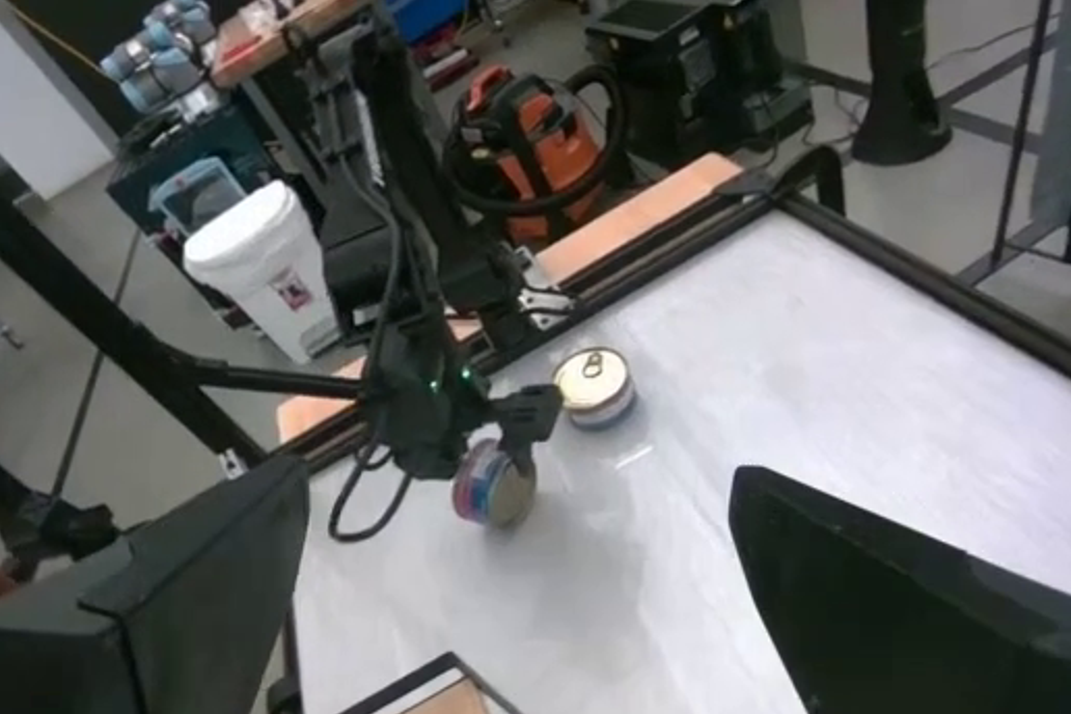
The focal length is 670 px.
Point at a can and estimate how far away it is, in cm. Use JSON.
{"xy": [592, 376], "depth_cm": 71.4}
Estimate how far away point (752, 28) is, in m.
2.133
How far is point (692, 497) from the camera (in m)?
0.615
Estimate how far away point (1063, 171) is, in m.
1.384
